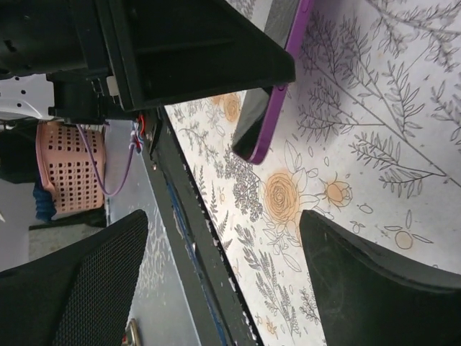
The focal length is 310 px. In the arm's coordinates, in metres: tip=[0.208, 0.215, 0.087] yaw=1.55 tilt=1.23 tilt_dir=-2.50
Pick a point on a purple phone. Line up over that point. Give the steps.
Purple phone: pixel (260, 106)
Going straight down, the gripper lands at: (343, 203)
Offset right in the picture ≈ -0.017 m
Offset up in the picture ≈ 0.058 m
Picture right, in the arm's axes = (cos(yaw), sin(yaw)) = (cos(1.55), sin(1.55)) = (0.021, 1.000)
Picture up, in the arm's axes = (-sin(yaw), cos(yaw)) = (-1.000, 0.021)
Move = offset right × picture right + offset up × picture up = -0.017 × (0.021, 1.000) + 0.058 × (-1.000, 0.021) = (-0.058, -0.016) m
Target = tip + move = (0.208, 0.215) + (-0.058, -0.016) = (0.150, 0.199) m
Distance to move = √((-0.058)² + (-0.016)²) = 0.060 m
Lined up already (within 0.02 m)? 0.060 ≥ 0.02, so no
